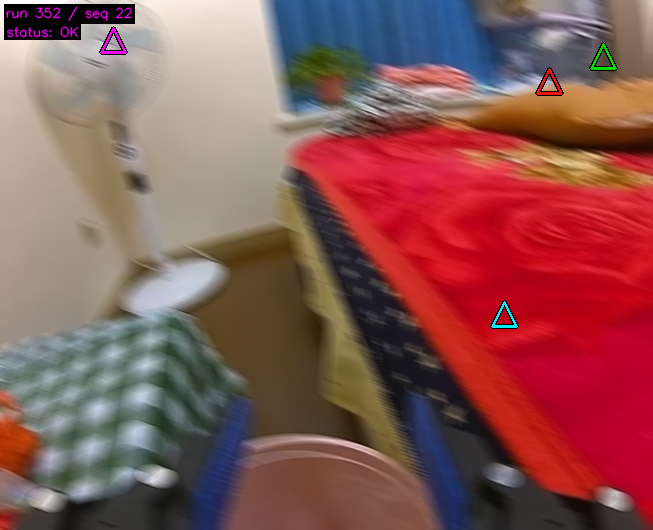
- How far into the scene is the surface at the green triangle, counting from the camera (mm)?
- 1546 millimeters or so.
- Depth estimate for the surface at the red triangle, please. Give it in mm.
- That's 1644 millimeters.
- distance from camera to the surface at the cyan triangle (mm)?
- Maybe 207 millimeters.
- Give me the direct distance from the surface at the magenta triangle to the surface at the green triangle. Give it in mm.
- About 2323 millimeters.
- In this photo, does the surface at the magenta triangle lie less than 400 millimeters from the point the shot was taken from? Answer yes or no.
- no
